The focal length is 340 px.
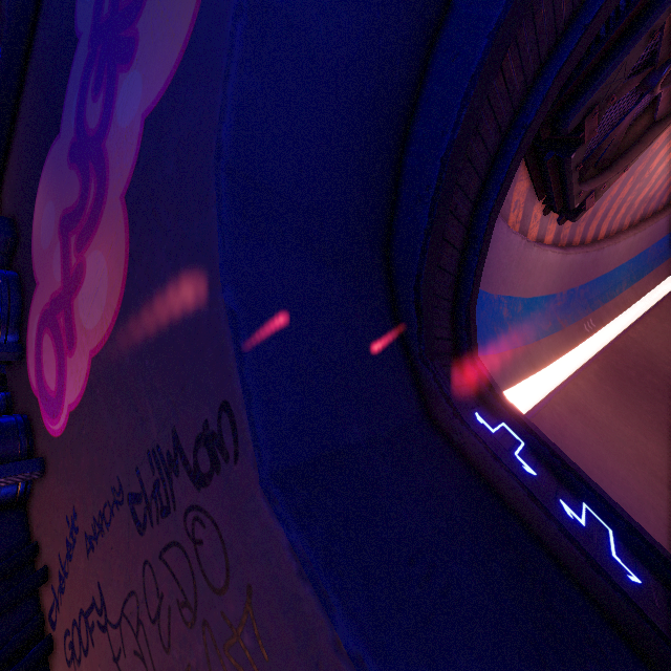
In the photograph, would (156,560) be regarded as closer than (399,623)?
No

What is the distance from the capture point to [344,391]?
2.85 meters

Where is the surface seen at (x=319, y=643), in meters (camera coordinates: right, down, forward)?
(-0.08, 1.48, 1.62)

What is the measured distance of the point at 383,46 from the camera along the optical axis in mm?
3557

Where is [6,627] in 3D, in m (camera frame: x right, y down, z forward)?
(-3.84, 3.41, 3.92)

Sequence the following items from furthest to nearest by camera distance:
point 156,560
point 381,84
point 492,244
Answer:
point 492,244
point 381,84
point 156,560

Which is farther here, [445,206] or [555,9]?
[555,9]

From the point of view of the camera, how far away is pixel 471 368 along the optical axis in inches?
226

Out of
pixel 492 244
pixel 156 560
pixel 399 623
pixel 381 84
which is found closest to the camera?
pixel 399 623

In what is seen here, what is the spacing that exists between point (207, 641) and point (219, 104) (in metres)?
3.60

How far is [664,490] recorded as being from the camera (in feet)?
29.2

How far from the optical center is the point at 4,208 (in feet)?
23.0

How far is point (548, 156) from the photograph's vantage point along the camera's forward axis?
7109 mm

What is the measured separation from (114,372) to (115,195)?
1.81m

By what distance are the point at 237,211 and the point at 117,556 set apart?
315 centimetres

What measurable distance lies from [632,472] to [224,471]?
11120 mm

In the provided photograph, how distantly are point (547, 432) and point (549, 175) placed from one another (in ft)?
19.6

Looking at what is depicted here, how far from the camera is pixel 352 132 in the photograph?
3.51m

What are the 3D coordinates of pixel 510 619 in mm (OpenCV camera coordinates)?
(1160, 1884, 2229)

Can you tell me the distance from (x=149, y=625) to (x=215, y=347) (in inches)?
89.1

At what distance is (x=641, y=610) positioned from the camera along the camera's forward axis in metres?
2.81

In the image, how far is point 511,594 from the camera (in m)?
2.42

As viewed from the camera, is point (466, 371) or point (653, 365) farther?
point (653, 365)
